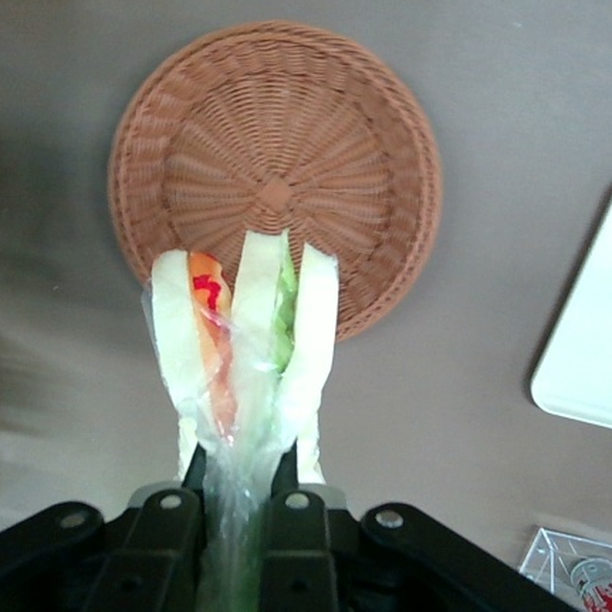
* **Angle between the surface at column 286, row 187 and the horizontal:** 2 deg
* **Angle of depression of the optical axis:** 69 deg
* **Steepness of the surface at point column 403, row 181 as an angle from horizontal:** 55 deg
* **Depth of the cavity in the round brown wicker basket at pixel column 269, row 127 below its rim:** 4.5 centimeters
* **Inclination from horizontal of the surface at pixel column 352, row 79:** 63 deg
